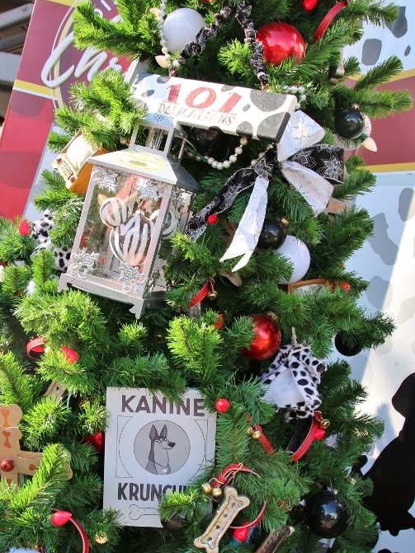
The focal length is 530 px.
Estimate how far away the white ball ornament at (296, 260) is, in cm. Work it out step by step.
Edge pixels: (286, 235), (304, 276)
Physical span ≈ 9.7 cm
Span in pixels = √((304 - 286)² + (276 - 235)²) = 45 px
Depth = focal length × physical span / span in pixels = 530 × 9.7 / 45 = 114.2 cm
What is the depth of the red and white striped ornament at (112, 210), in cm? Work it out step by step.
Edge pixels: (114, 196), (114, 227)
Physical span ≈ 6.2 cm
Span in pixels = 227 - 196 = 31 px
Depth = focal length × physical span / span in pixels = 530 × 6.2 / 31 = 106.0 cm
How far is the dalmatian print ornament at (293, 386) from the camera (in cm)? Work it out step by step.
Edge pixels: (295, 342), (295, 418)
Physical span ≈ 16.7 cm
Span in pixels = 418 - 342 = 76 px
Depth = focal length × physical span / span in pixels = 530 × 16.7 / 76 = 116.5 cm
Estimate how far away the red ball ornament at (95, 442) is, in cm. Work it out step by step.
Edge pixels: (82, 442), (104, 442)
Physical span ≈ 4.8 cm
Span in pixels = 104 - 82 = 22 px
Depth = focal length × physical span / span in pixels = 530 × 4.8 / 22 = 115.6 cm
